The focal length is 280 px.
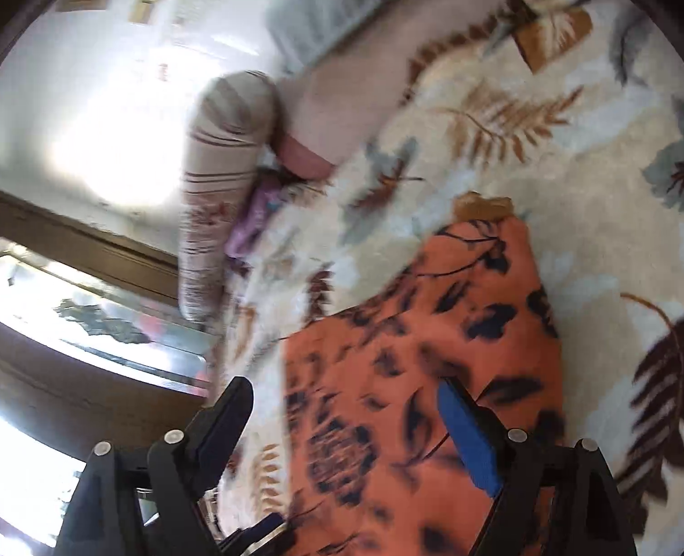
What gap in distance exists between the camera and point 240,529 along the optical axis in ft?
0.899

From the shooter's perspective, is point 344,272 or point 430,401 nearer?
point 430,401

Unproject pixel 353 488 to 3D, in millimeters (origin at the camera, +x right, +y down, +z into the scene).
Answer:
(7, 132, 140)

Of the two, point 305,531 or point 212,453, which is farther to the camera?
point 305,531

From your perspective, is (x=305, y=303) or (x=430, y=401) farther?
(x=305, y=303)

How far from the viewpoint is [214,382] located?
0.691 meters

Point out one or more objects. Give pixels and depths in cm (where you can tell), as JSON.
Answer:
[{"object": "garment", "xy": [428, 368], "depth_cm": 13.5}, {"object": "window", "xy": [66, 309]}]

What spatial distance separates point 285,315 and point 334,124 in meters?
0.336

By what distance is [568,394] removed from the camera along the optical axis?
3.94 inches

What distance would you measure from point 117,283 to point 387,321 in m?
1.249

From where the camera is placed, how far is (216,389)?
2.131 ft

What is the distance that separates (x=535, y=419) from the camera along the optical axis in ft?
0.281

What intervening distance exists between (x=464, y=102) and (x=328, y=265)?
0.898ft

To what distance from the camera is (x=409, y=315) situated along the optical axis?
15.9cm

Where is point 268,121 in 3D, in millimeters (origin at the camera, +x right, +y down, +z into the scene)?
(-118, -257, 391)

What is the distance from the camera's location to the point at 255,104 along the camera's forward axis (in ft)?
1.174

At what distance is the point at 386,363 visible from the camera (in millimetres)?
160

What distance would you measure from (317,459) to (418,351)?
0.119 metres
